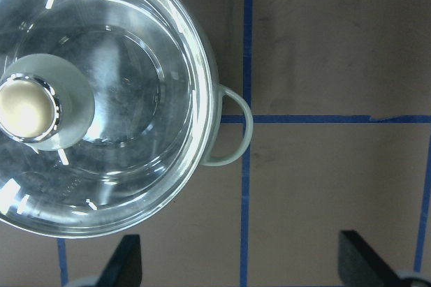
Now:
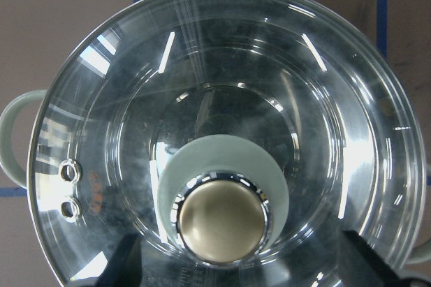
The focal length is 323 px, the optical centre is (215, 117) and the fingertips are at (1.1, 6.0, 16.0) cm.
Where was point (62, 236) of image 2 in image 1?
out of view
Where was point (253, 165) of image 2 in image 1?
[55, 72]
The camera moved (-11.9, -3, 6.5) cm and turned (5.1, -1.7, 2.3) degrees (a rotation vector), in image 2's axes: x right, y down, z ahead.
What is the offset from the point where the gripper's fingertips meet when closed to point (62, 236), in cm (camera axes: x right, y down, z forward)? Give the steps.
Same point in image 1: out of view, so can't triangulate
Depth by eye ≈ 20.0 cm
Right of the camera = (x − centre x) × depth / focal length = (62 − 215) × 20.0 / 323 = -9.5 cm
Down from the camera = (y − centre y) × depth / focal length = (236 − 117) × 20.0 / 323 = 7.4 cm
From the fingertips = (right, down, depth) − fingertips = (-9.5, 7.4, 20.0) − (1.1, 6.0, 16.0) = (-10.6, 1.4, 4.0) cm
Would closing now pinch that exact spot? no
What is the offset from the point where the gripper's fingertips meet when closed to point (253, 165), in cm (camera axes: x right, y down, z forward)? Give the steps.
Same point in image 1: (55, 72)
Lens distortion: small
Corrected for the turn = (55, 72) rotated by (-5.1, 1.7, -2.3) degrees = (67, 108)
Shift in x = 67 − 253 = -186 px
Pixels from centre = 67 − 215 = -148 px
Depth = (focal length × move right − pixels from centre × move ahead) / shift = (323 × (-11.9) − (-148) × 6.5) / (-186) = (-3843.7 − (-962)) / (-186) = -2881.7 / (-186) = 15.5 cm
Right of the camera = (x − centre x) × depth / focal length = (253 − 215) × 15.5 / 323 = 1.8 cm
Down from the camera = (y − centre y) × depth / focal length = (165 − 117) × 15.5 / 323 = 2.3 cm
From the fingertips = (right, down, depth) − fingertips = (1.8, 2.3, 15.5) − (1.1, 6.0, 16.0) = (0.7, -3.7, -0.5) cm
Would closing now pinch that exact spot? no
